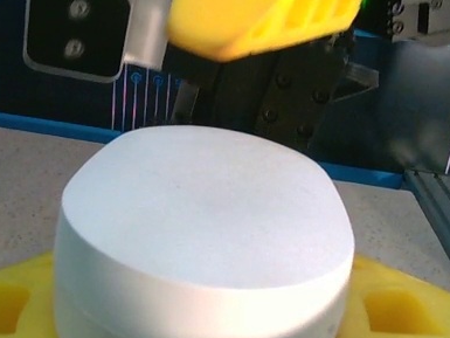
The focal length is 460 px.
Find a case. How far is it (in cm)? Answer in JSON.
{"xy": [201, 249], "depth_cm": 5.1}
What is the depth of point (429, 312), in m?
0.061
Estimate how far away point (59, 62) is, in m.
0.192
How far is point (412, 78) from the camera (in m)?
0.662
